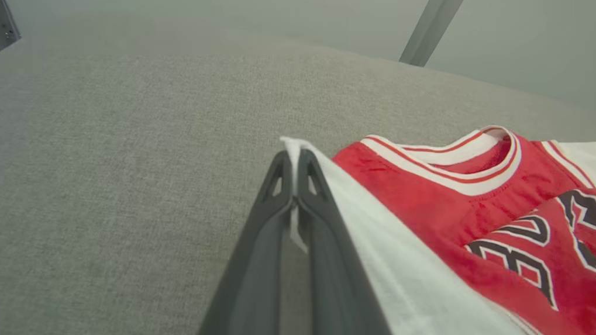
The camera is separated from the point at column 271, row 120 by 25 cm.
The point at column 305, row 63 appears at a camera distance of 33 cm.
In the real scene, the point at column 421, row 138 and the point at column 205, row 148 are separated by 20 cm, point to point.
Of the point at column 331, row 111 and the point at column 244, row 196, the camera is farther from the point at column 331, row 111.
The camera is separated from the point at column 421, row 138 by 27 cm.
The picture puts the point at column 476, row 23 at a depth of 64 cm.
